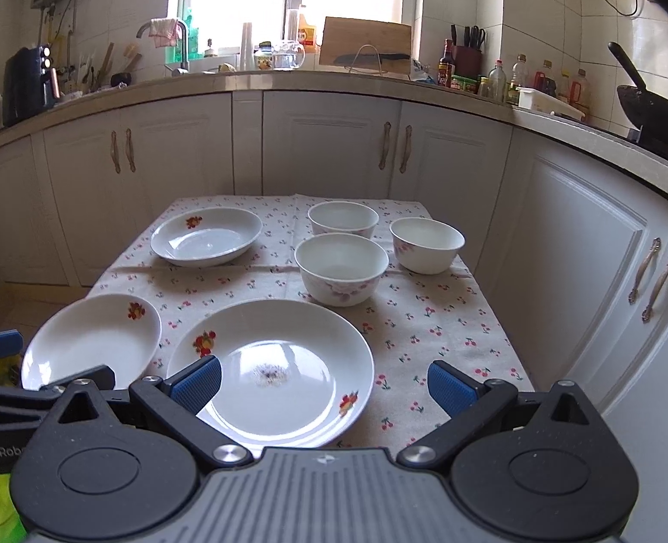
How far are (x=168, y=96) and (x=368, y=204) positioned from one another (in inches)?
24.94

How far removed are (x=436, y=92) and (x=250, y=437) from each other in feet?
2.874

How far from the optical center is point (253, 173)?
896mm

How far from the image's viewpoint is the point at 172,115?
0.769 m

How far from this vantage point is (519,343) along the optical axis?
831 mm

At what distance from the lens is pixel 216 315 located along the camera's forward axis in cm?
31.2

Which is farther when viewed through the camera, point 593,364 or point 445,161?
point 445,161

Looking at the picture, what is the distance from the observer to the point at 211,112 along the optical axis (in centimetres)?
78.3

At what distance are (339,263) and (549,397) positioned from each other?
1.190 ft

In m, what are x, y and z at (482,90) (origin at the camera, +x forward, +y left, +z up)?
(0.988, -0.567, 0.692)

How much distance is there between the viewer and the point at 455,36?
1004 millimetres

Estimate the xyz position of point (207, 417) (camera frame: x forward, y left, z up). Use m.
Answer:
(0.230, 0.104, -0.119)

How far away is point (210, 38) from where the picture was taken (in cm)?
106.9

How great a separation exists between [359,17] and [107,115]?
1090mm

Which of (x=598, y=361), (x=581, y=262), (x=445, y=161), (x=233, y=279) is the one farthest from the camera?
(x=445, y=161)

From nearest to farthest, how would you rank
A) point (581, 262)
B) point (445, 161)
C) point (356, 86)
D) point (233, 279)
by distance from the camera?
point (233, 279) < point (581, 262) < point (356, 86) < point (445, 161)

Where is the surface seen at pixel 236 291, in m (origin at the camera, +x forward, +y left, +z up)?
(0.401, 0.126, -0.025)

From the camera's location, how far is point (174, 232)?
49.9cm

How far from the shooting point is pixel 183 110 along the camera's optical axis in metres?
0.765

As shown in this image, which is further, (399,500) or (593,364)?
(593,364)

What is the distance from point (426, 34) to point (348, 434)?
1454 millimetres

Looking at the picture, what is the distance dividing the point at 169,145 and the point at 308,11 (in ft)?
2.831

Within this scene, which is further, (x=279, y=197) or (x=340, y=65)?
(x=340, y=65)
